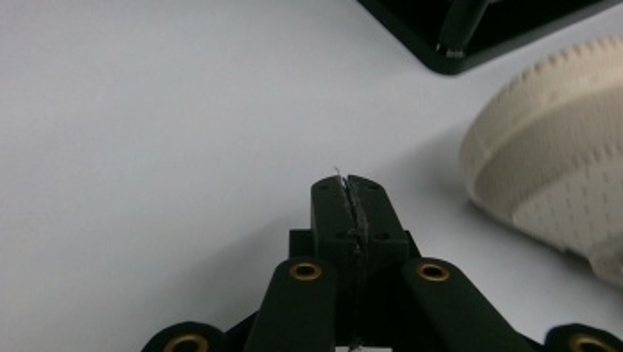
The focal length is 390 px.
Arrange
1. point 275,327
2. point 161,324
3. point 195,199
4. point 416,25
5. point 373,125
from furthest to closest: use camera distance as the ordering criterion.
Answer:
point 416,25, point 373,125, point 195,199, point 161,324, point 275,327

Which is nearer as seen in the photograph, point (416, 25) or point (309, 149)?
point (309, 149)

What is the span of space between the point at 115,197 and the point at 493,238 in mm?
156

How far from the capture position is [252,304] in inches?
5.44

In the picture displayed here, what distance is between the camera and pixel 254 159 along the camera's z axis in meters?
0.171

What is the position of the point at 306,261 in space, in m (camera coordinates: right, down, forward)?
(-0.001, 0.017, 0.075)

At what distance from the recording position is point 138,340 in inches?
5.07

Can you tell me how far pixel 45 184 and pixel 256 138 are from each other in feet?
0.288

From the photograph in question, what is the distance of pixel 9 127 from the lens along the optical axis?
169 millimetres

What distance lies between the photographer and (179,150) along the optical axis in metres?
0.170

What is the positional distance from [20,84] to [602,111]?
23.2 cm

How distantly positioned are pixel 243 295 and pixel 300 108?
9.3 centimetres

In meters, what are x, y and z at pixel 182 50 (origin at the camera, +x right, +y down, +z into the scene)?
(-0.067, -0.065, 0.203)

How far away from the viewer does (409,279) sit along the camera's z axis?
0.070 metres

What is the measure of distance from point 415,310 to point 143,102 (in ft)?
0.534

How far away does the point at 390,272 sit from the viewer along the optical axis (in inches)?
3.07

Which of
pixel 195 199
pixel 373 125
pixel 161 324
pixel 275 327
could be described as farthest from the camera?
pixel 373 125

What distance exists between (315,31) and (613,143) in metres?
0.159

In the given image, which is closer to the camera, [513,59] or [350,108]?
[350,108]

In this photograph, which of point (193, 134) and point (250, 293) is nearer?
point (250, 293)

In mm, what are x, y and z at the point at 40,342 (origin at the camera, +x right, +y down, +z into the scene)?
(-89, 55, 125)

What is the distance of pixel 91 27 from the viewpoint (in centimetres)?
20.6

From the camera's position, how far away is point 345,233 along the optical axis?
8.2 centimetres
